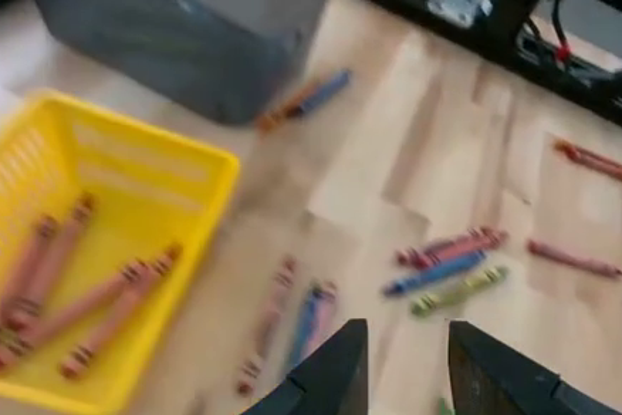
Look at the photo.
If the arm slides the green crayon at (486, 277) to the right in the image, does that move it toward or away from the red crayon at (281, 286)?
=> away from
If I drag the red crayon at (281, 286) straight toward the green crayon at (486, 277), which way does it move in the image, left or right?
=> right
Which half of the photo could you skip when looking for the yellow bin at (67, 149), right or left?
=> right
